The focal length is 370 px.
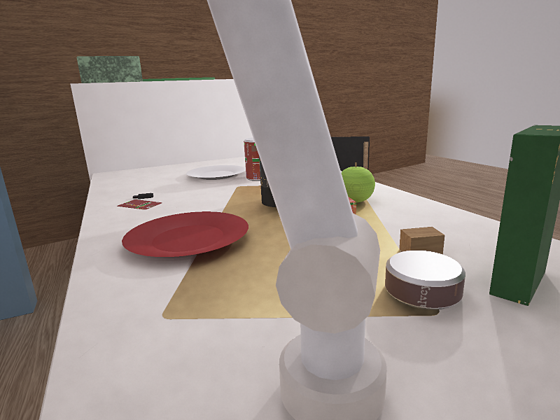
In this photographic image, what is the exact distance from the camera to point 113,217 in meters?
0.751

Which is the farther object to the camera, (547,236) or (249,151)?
(249,151)

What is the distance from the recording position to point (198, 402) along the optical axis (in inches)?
11.49

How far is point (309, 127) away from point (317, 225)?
0.060 meters

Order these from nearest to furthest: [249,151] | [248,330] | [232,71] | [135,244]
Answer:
[232,71] → [248,330] → [135,244] → [249,151]

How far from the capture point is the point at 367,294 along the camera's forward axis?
22.2 centimetres

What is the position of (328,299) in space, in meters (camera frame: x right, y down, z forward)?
(0.030, 0.056, 0.231)

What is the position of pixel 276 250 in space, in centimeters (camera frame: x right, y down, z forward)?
(-0.5, 6.2, 56.0)

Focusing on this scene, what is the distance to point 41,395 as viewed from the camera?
4.920ft

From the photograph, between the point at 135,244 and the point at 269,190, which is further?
the point at 269,190

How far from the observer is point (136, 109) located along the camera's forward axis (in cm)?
119.7

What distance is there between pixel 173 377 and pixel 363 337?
169 mm

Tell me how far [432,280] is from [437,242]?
141mm

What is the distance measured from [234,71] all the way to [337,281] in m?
0.141

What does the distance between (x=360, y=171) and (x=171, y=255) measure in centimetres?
41.4

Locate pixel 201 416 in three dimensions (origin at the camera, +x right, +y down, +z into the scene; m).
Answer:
(-0.059, 0.156, 0.279)

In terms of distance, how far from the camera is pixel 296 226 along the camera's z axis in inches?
9.23

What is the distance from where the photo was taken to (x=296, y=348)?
29.5 cm

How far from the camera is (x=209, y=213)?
699 millimetres

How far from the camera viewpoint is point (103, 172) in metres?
1.204

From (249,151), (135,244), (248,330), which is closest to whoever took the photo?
(248,330)

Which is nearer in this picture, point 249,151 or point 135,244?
point 135,244

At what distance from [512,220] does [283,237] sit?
12.90 inches
